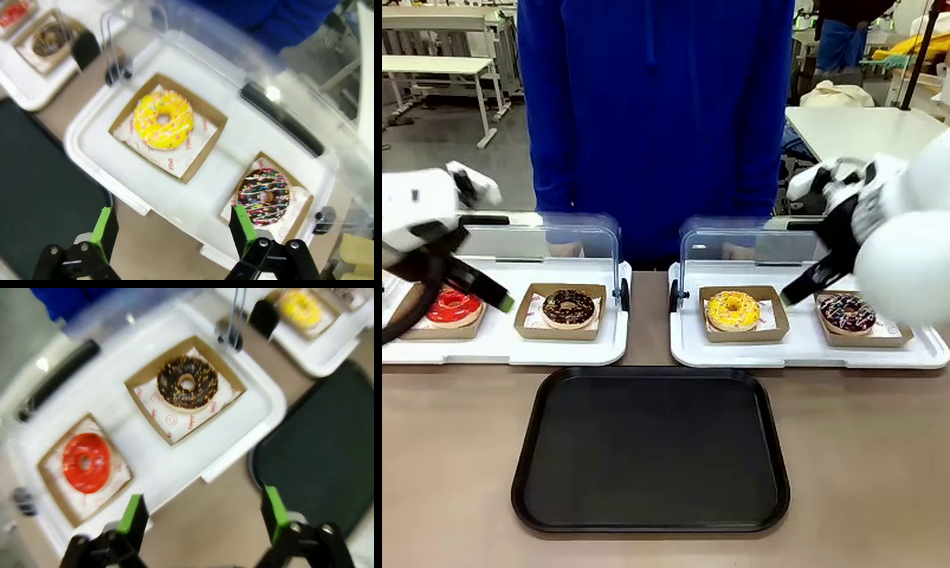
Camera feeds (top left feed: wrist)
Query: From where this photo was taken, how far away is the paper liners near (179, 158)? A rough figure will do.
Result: That's 34 cm.
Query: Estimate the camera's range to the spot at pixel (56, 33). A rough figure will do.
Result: Roughly 33 cm.
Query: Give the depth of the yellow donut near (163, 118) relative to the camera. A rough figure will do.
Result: Somewhere near 33 cm.
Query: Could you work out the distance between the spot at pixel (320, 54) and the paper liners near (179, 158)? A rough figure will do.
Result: 213 cm or so.
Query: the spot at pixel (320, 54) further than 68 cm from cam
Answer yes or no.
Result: Yes.
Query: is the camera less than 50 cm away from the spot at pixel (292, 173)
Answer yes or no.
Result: Yes.
